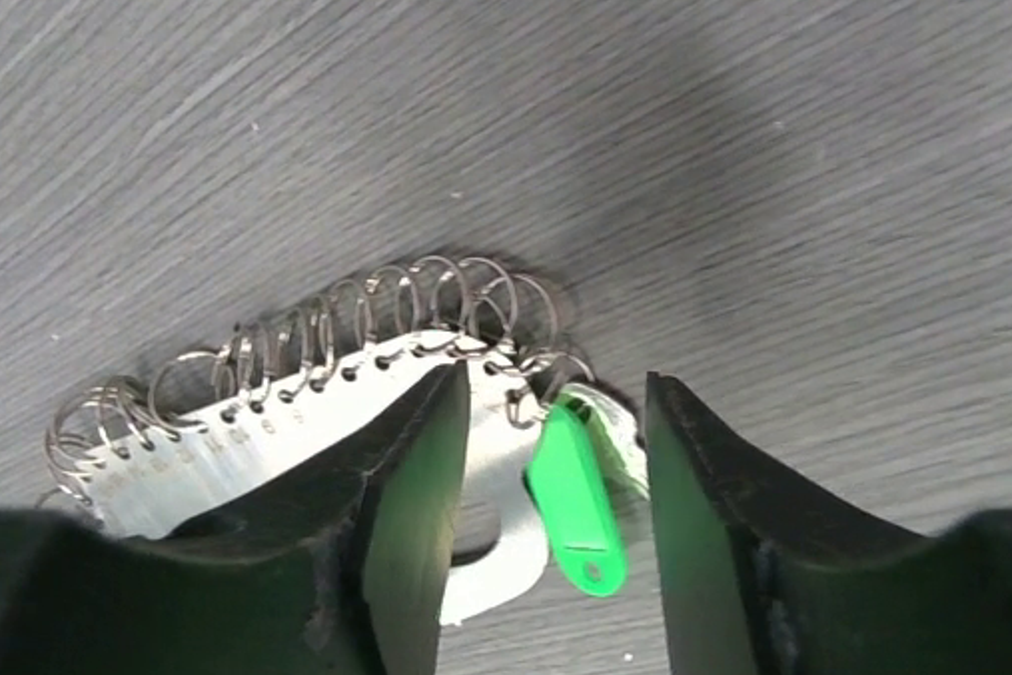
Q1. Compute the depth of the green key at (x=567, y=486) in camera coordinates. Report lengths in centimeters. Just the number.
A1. 18.0

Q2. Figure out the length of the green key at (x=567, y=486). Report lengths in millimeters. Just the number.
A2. 44

